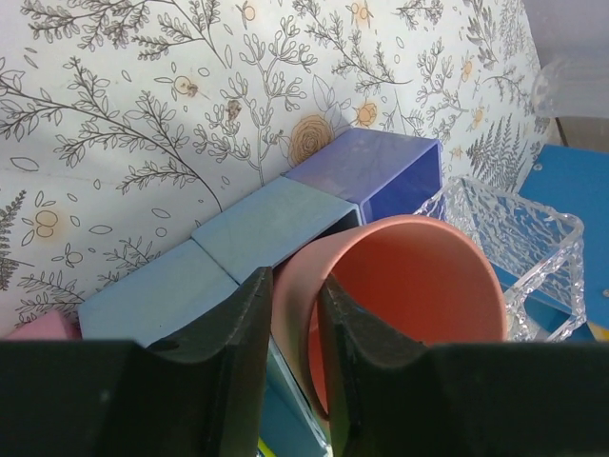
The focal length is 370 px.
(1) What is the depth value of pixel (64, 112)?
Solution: about 6.6 inches
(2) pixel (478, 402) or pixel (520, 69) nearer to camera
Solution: pixel (478, 402)
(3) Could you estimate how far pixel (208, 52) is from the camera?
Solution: about 7.7 inches
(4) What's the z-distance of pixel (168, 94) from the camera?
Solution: about 7.5 inches
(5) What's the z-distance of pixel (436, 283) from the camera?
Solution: about 6.8 inches
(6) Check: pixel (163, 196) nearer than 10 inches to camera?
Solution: yep
